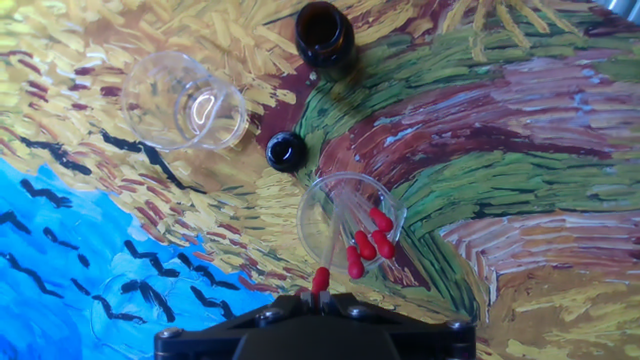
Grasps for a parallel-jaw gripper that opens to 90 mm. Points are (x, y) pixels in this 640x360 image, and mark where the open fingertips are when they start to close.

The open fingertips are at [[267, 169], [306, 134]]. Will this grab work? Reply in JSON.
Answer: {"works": true}

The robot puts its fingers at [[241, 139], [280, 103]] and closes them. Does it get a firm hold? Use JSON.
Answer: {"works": false, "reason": "misses"}

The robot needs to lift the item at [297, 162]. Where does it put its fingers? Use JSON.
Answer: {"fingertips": [[261, 183], [311, 119]]}

